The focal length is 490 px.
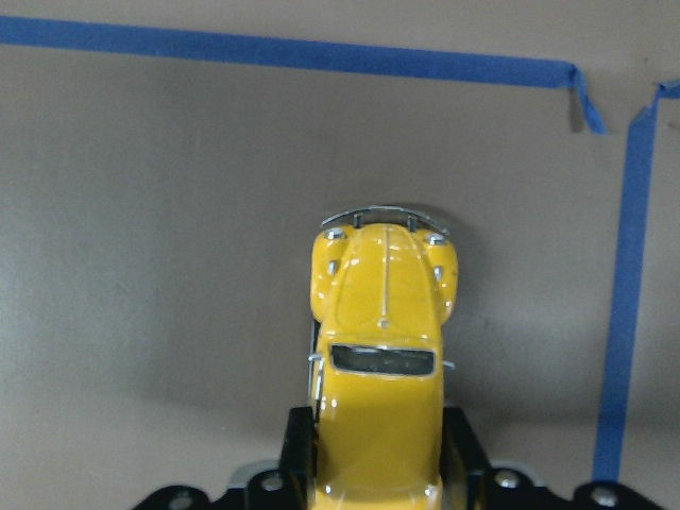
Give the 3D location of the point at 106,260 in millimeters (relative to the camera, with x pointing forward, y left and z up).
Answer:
(182, 88, -2)

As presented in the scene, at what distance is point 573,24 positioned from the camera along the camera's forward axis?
17.9 centimetres

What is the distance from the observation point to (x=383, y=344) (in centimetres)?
14.2

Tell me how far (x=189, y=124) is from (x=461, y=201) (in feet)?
0.34

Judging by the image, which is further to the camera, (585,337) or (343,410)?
(585,337)

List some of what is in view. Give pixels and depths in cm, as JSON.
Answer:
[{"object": "yellow beetle car", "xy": [381, 362], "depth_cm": 14.0}]

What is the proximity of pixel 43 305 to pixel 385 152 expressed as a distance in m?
0.14

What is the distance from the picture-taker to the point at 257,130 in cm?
18.1

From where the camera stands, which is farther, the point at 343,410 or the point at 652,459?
the point at 652,459

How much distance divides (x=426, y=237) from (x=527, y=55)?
0.08 m

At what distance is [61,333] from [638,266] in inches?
8.53

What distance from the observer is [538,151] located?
18.1 cm

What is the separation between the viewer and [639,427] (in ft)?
0.61

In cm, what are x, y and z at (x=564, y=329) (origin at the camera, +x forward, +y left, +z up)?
(18.4, -8.2, -2.8)

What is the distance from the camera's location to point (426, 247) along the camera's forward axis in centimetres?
15.7

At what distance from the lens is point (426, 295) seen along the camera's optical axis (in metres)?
0.15

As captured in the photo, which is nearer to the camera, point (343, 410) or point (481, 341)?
point (343, 410)

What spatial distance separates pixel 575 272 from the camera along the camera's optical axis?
0.599ft
